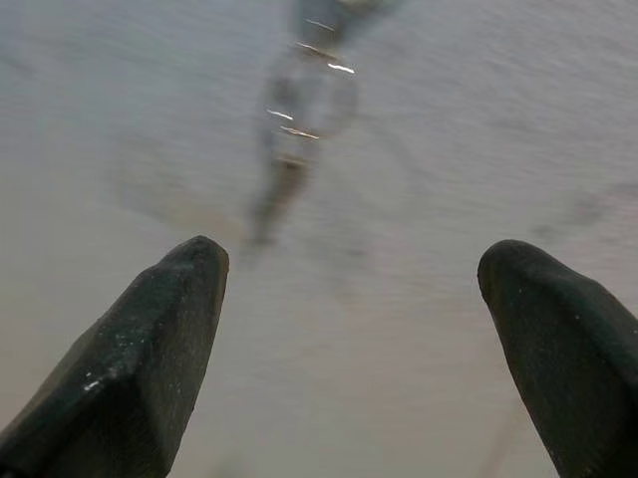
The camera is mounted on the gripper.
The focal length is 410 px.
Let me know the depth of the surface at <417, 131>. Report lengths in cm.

About 16.3cm.

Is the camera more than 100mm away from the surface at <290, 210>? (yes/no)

Yes.

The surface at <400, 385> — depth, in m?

About 0.224m.

